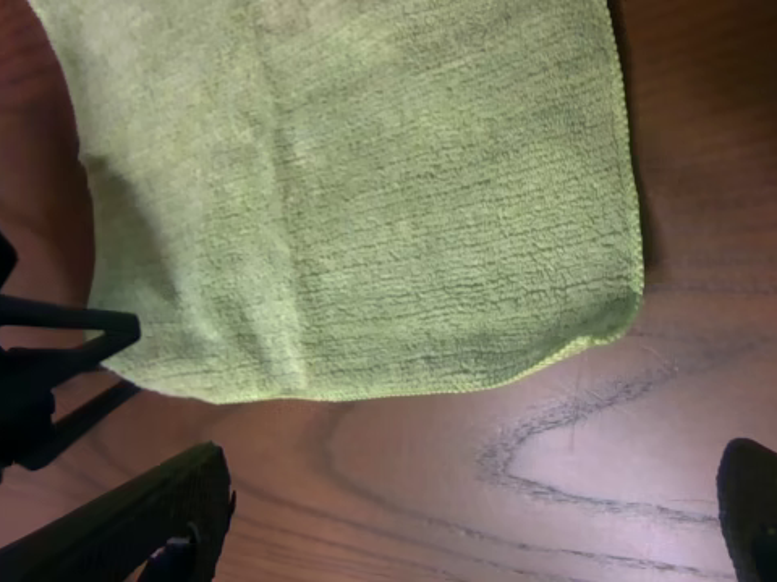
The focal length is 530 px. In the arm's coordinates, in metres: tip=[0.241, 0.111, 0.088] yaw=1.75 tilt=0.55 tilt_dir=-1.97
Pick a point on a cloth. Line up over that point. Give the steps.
Cloth: pixel (353, 154)
Going straight down, the gripper lands at: (600, 355)
Error right in the picture ≈ -0.106 m
Error up in the picture ≈ 0.074 m
Picture right, in the arm's axes = (cos(yaw), sin(yaw)) = (cos(1.75), sin(1.75)) = (-0.178, 0.984)
Picture up, in the arm's axes = (-sin(yaw), cos(yaw)) = (-0.984, -0.178)
Move = error right * picture right + error up * picture up = -0.106 * (-0.178, 0.984) + 0.074 * (-0.984, -0.178) = (-0.054, -0.117) m
New position = tip + move = (0.241, 0.111) + (-0.054, -0.117) = (0.187, -0.006) m
Length of the move = sqrt((-0.054)^2 + (-0.117)^2) = 0.129 m
Lined up to begin with (within 0.02 m)? 0.129 >= 0.02, so no
